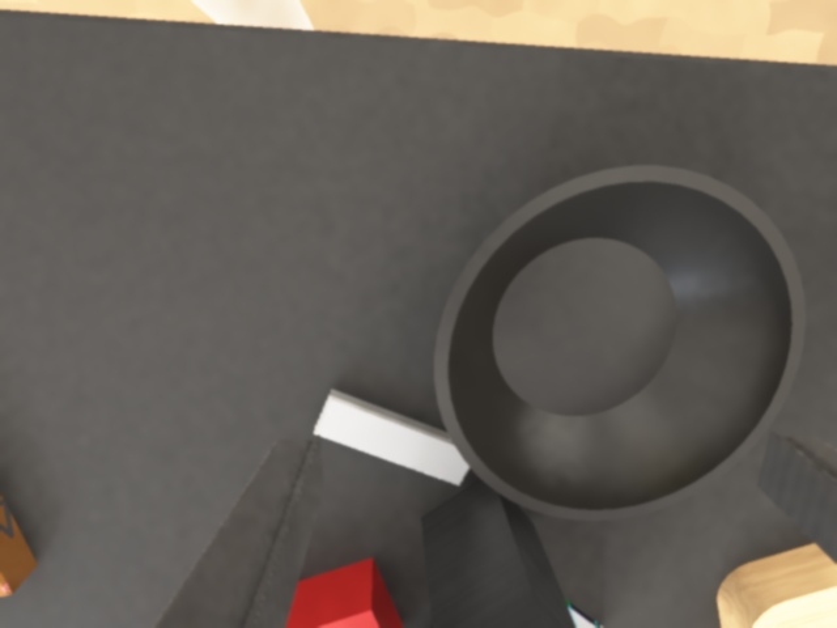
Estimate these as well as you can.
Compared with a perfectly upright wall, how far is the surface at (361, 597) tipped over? 0 deg.
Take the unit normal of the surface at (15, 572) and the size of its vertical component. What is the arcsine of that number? 0 deg.
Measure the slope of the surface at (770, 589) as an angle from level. 90 deg.
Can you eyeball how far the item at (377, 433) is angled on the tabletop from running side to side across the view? 24 deg.
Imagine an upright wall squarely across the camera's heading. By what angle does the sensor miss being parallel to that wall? 73 deg.
